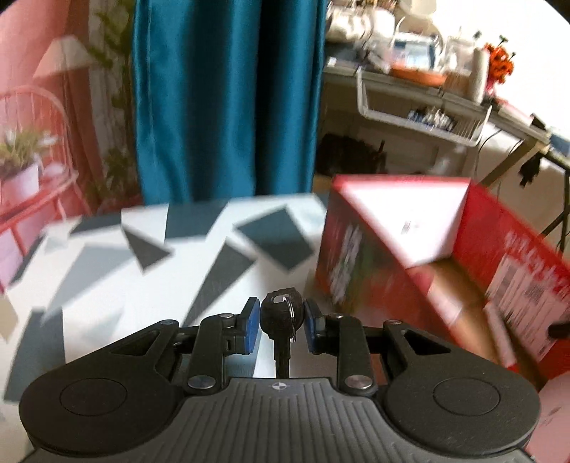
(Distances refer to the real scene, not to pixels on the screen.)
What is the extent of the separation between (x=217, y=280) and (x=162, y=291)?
0.07 meters

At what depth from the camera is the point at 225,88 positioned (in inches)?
13.83

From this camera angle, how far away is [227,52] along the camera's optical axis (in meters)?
0.31

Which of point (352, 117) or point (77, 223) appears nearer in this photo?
point (77, 223)

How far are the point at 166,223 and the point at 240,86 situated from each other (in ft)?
0.82

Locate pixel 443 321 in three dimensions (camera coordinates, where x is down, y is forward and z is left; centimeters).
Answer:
(4.2, 11.7, -8.6)

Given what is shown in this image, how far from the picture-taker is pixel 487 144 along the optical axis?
88.2 centimetres

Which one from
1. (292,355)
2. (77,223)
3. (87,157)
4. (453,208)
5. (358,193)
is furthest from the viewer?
(87,157)

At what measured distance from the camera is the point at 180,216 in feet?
1.39

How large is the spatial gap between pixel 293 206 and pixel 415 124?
15.46 inches

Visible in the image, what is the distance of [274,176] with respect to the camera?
1.707ft

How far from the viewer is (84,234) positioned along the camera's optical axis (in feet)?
1.19

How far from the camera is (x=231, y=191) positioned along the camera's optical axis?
47.9cm

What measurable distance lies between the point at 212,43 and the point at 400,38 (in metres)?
0.70

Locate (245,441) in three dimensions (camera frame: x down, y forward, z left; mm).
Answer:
(39, 41, 7)

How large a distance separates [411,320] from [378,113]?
0.60 meters

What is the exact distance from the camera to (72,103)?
1.891ft

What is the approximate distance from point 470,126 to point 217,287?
713 mm

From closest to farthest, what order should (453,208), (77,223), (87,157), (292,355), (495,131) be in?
(292,355)
(453,208)
(77,223)
(87,157)
(495,131)

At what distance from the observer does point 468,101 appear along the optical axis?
0.48 meters

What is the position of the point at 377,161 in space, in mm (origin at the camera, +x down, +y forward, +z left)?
(-312, 974, -379)

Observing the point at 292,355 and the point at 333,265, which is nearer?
the point at 292,355

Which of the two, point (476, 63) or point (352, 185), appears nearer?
point (352, 185)
